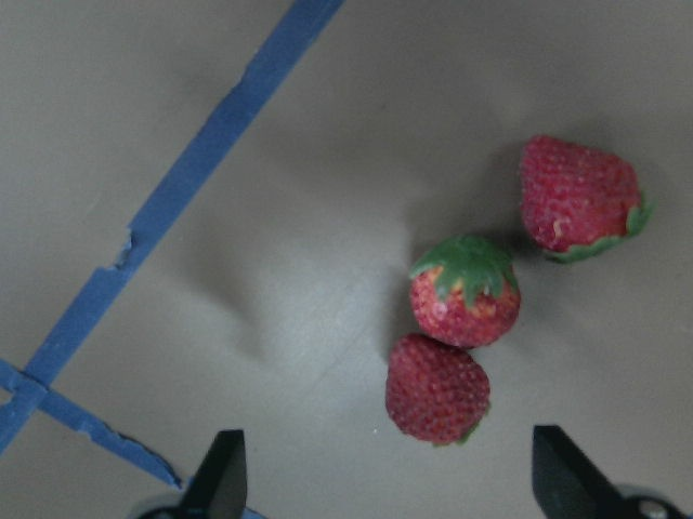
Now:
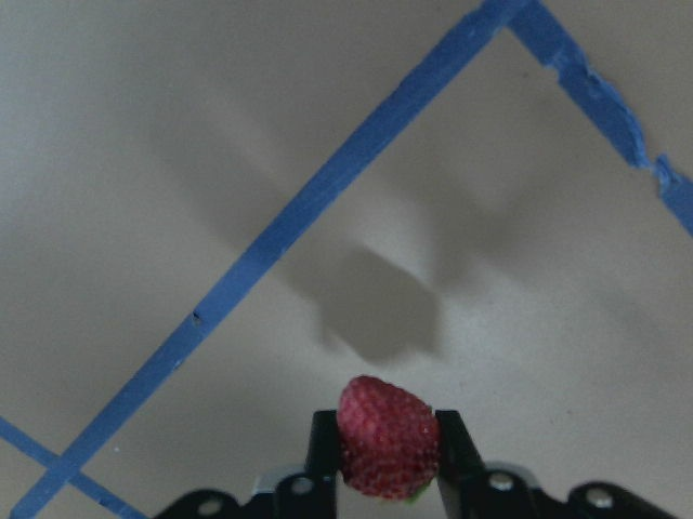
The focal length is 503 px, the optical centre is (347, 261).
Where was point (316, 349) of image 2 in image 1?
out of view
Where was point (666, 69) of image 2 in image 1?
[170, 425]
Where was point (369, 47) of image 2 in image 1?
out of view
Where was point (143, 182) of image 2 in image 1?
out of view
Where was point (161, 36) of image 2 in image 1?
out of view
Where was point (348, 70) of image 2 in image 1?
out of view
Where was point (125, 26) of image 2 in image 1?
out of view
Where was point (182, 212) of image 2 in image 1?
out of view
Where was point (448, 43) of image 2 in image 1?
out of view
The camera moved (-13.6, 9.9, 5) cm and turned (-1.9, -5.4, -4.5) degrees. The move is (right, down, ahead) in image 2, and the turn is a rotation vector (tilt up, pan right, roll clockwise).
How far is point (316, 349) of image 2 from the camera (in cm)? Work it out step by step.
In image 1: out of view, so can't triangulate
Estimated depth: about 17.5 cm
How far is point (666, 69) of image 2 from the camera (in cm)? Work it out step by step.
In image 1: (170, 425)
Lens distortion: small
Without the rotation = (170, 425) rotated by (1.9, 5.4, 4.5) degrees = (212, 390)
Disparity in x = 212 - 666 = -454 px
Pixels from centre = 212 - 347 = -135 px
Depth = (focal length * move right - pixels from centre * move ahead) / disparity = (503 * (-13.6) - (-135) * 5) / (-454) = (-6840.8 - (-675)) / (-454) = -6165.8 / (-454) = 13.6 cm
